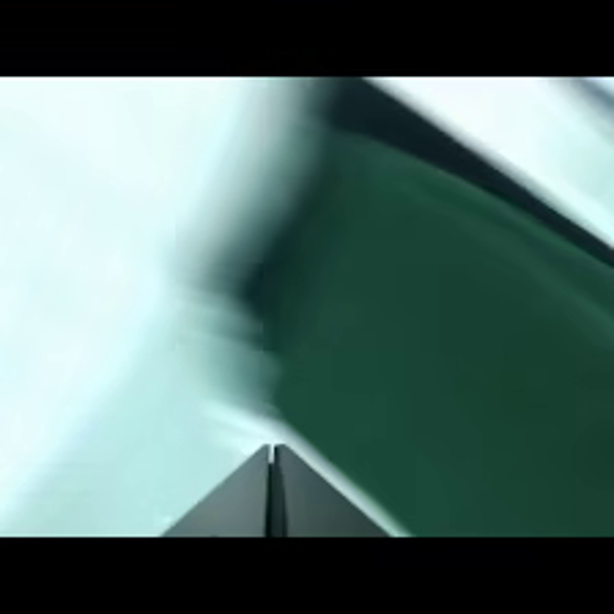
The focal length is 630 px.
Would you say point (x=42, y=492) sits under 0.3 metres away from the camera? True or false? False
Let me know whether point (x=226, y=415) is farther from the camera than 0.3 metres. True or false? True
Work out how far point (x=116, y=220) is from the camera's viewpoint. Answer in m. Tell me briefly. The camera is 0.474 metres from point (x=116, y=220).
What's the camera depth reading for point (x=217, y=130), in m? Tell me briefly. It's 0.440 metres away.
what's the real distance point (x=89, y=234) to point (x=116, y=220)
Answer in m. Tell me briefly. roughly 0.027 metres
Give me the direct distance from point (x=105, y=330) to point (x=42, y=492). Answer in m. Tell me briefly. It comes to 0.151 metres.
Estimate the camera's range to point (x=286, y=371). Answer in m. Tell me briefly. 0.434 metres or so.
